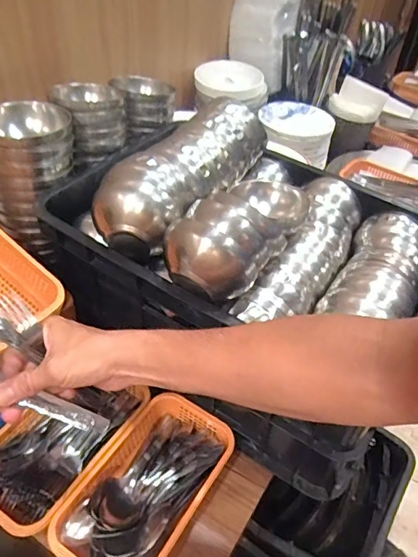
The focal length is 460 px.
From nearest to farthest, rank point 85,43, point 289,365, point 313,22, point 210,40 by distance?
point 289,365, point 85,43, point 210,40, point 313,22

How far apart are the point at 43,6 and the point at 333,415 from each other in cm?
72.3

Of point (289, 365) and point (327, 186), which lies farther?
point (327, 186)

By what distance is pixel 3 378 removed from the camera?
45.9 centimetres

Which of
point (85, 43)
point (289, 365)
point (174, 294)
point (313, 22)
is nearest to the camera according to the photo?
point (289, 365)

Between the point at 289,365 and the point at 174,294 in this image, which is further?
the point at 174,294

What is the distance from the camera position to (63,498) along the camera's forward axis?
56.3 centimetres

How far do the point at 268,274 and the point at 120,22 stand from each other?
0.604m

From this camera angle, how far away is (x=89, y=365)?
0.445 m

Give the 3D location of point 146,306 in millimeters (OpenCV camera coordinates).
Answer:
(-78, 34, 586)

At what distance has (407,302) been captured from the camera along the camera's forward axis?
552mm

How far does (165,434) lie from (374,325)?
1.287 ft

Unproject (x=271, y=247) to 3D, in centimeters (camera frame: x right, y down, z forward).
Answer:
(7.7, -3.8, 56.0)

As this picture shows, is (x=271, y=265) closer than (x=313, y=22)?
Yes

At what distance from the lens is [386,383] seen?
352 millimetres

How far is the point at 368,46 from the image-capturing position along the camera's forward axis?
1.360 metres

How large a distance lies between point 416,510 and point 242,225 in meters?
1.218

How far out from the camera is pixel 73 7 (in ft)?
2.495

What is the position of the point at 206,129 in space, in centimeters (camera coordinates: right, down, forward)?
(-0.3, -20.4, 63.0)

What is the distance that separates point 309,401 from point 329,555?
766 mm

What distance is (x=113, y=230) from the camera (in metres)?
0.544

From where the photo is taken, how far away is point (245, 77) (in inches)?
43.77

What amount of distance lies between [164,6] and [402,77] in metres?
0.853
